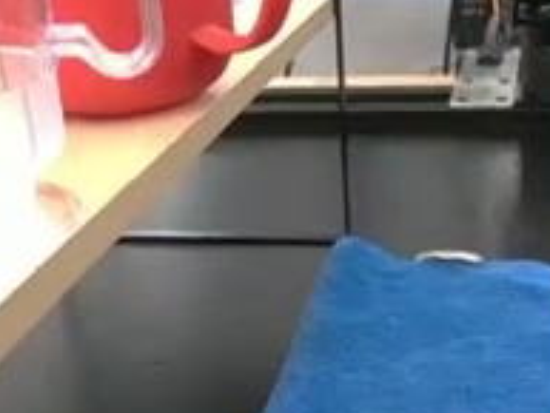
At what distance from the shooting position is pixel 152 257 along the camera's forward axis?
581mm

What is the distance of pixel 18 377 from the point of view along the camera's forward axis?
0.460 metres

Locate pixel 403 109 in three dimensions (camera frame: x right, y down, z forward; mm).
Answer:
(107, -78, 781)

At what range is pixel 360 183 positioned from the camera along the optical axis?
0.659m

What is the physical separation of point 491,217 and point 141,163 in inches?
13.70

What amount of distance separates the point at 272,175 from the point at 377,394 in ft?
1.023

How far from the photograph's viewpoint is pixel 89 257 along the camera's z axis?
0.811 ft

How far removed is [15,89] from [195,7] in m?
0.116

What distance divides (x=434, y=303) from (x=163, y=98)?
0.210 m

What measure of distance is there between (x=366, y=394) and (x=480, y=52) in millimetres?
557

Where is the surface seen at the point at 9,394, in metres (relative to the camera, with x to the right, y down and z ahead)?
(-0.128, 0.092, 0.446)

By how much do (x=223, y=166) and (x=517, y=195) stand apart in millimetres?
229

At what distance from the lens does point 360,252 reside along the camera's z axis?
0.525m

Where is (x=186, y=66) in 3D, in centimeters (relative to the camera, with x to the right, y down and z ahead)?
(-2.9, -4.6, 32.4)

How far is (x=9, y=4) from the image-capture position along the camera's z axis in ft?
0.695

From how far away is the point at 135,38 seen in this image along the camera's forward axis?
0.782 ft

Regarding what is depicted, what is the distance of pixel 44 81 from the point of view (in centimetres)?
22.5

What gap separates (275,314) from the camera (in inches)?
19.40
